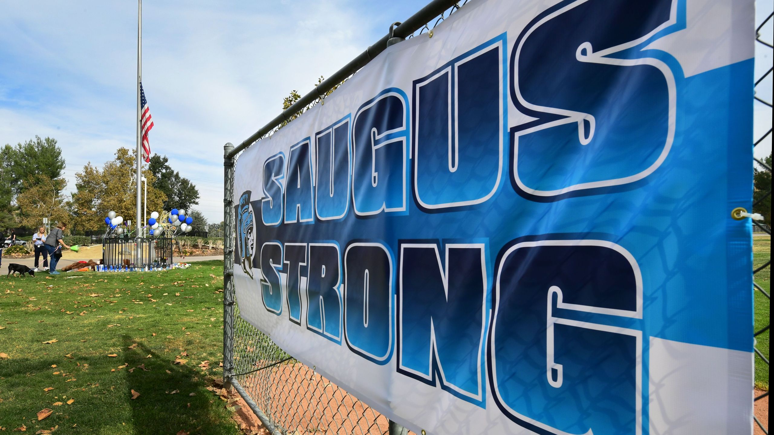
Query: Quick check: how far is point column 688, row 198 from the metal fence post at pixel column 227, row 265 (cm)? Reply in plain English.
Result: As the crow flies, point column 688, row 198 to the metal fence post at pixel column 227, row 265 is 220.4 cm.
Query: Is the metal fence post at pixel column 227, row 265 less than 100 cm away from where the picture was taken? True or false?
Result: False
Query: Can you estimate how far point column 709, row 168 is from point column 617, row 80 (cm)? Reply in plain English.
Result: Measured point to point, point column 617, row 80 and point column 709, row 168 are 22.0 cm apart.
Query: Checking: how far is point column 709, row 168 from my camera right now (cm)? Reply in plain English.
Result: Seen from the camera, point column 709, row 168 lies at a depth of 87.1 cm.
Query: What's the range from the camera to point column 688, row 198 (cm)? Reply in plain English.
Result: From the look of it, point column 688, row 198 is 88.4 cm from the camera.
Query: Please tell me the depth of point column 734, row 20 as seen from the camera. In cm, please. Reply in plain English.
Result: The distance from the camera to point column 734, row 20 comes out to 85.6 cm.
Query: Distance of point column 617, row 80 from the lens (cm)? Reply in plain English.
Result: From where the picture was taken, point column 617, row 80 is about 94.6 cm away.
